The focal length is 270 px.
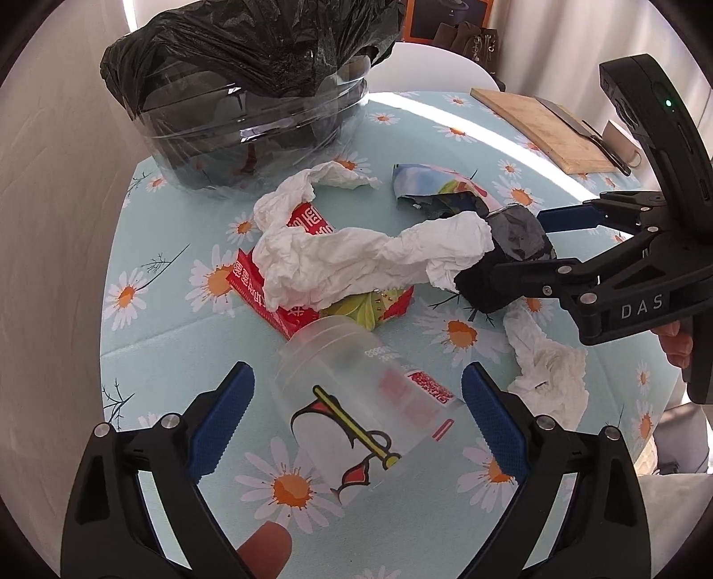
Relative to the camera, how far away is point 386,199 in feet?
0.773

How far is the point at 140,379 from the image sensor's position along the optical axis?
152mm

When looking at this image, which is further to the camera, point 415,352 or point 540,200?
point 540,200

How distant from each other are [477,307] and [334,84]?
0.193 metres

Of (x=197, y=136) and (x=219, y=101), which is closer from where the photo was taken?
(x=219, y=101)

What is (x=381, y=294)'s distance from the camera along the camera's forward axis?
0.526ft

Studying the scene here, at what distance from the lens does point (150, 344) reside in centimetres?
16.5

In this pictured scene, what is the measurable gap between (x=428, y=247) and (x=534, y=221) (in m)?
0.093

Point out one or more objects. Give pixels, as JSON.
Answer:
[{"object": "plastic cup", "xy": [357, 401]}]

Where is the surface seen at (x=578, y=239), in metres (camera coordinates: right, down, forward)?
(0.247, -0.056, 0.227)

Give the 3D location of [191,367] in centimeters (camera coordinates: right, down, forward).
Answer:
(-11.4, 5.4, 16.0)

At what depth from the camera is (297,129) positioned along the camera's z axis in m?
0.180

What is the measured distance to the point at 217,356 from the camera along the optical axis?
0.165 m

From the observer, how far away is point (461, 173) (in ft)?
0.861

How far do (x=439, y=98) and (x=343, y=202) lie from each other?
1.064 ft

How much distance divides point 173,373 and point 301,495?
119 mm

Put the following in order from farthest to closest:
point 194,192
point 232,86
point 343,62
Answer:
1. point 194,192
2. point 343,62
3. point 232,86

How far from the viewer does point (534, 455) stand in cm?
5.6
